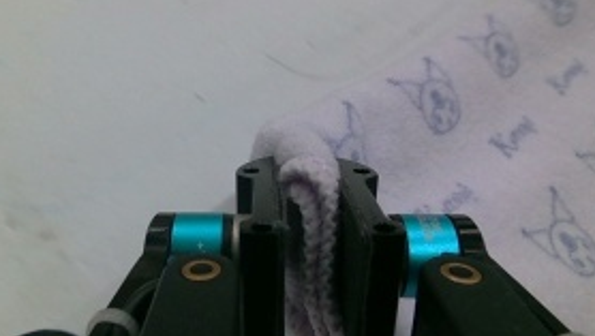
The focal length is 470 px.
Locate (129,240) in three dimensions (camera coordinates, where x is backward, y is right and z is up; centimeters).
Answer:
(-15.7, -5.9, -2.5)

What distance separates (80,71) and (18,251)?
3.54 inches

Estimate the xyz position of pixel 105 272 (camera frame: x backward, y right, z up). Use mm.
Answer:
(-149, -64, -35)

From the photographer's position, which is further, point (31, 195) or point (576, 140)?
point (576, 140)

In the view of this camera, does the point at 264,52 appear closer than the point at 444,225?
No

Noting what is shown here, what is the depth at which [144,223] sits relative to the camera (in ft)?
0.531

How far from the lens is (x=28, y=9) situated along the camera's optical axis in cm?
22.4

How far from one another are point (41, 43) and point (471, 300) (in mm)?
219

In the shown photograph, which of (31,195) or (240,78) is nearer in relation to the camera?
(31,195)

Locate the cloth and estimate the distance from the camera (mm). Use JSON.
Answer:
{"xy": [315, 208], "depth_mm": 99}

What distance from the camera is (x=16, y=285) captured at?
14.3 centimetres

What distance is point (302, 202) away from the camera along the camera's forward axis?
10.0 centimetres

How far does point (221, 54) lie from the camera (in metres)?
0.220

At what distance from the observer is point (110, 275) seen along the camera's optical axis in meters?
0.149

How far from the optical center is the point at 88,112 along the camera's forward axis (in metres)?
0.189

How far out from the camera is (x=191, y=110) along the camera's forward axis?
0.197 metres

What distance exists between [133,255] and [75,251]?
20 millimetres

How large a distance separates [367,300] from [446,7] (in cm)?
22.7
